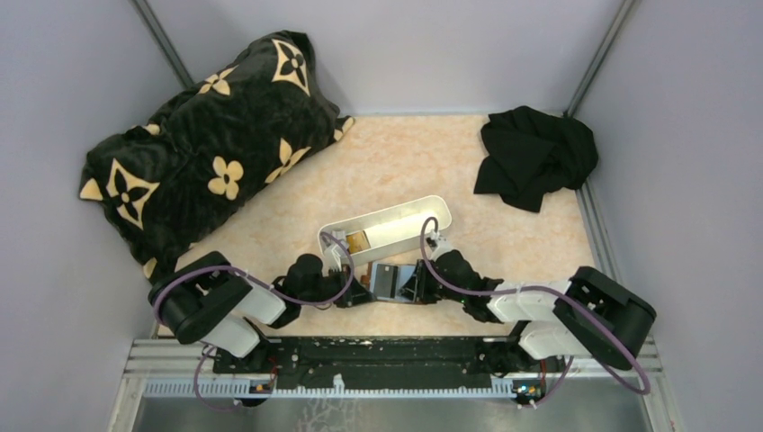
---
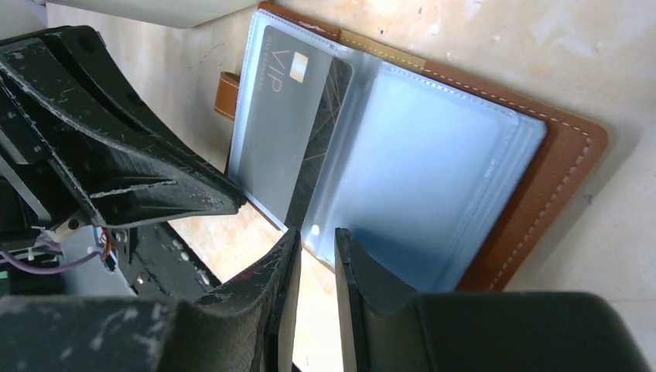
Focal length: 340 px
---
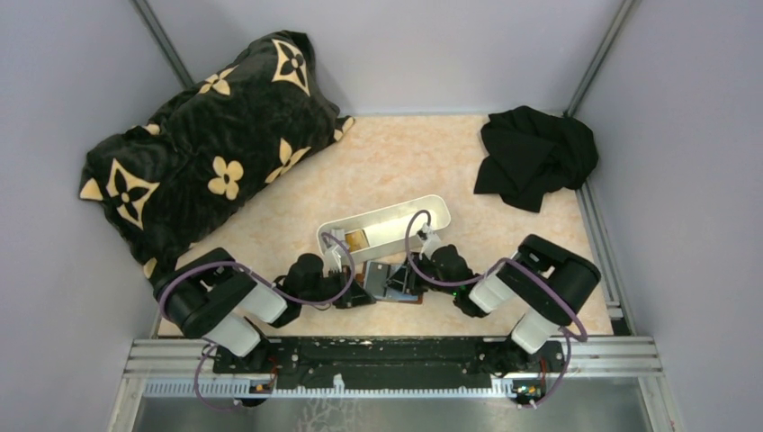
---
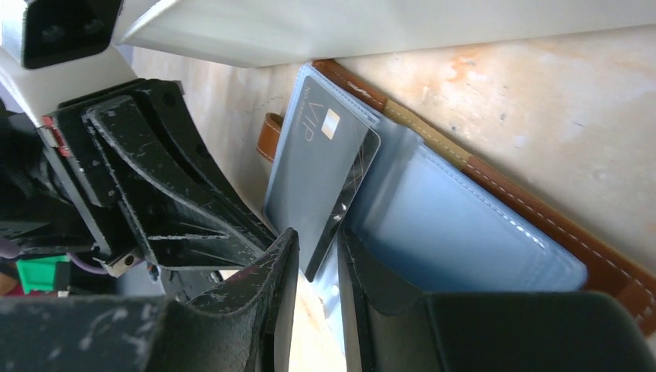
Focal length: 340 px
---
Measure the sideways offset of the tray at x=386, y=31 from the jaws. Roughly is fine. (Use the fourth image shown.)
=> 24 millimetres right
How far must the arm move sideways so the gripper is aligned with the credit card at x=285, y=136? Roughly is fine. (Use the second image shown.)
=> 17 millimetres left
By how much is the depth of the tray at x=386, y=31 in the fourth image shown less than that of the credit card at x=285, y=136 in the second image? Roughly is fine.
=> 49 millimetres
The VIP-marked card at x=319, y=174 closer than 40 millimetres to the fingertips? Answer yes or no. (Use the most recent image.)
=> yes
